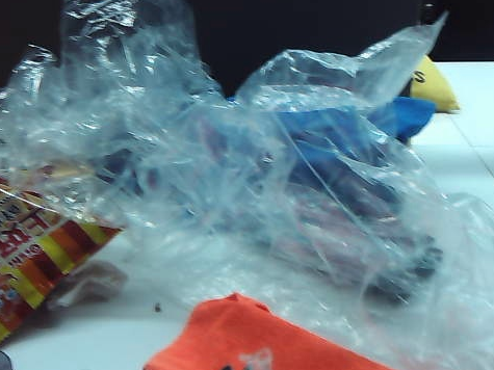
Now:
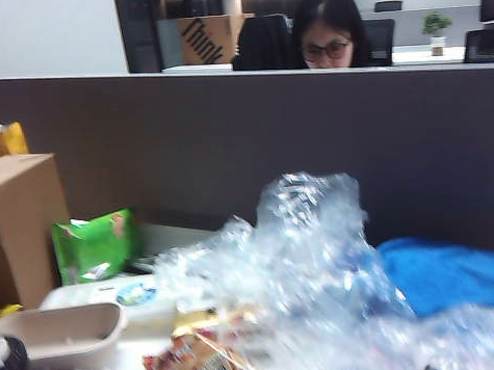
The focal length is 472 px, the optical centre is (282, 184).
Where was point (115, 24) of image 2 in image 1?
out of view
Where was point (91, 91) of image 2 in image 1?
out of view
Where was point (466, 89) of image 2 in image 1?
out of view
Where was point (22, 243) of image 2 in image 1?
out of view
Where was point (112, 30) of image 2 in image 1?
out of view
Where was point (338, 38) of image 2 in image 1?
out of view
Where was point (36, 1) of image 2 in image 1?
out of view
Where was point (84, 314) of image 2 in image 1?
out of view
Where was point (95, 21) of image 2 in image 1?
out of view
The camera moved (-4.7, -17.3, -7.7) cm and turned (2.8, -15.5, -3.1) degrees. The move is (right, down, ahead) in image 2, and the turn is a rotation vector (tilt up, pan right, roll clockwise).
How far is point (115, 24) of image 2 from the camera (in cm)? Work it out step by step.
In image 1: out of view, so can't triangulate
Depth ≈ 333.1 cm
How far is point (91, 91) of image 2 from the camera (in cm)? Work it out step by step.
In image 1: out of view, so can't triangulate
Depth ≈ 89.5 cm
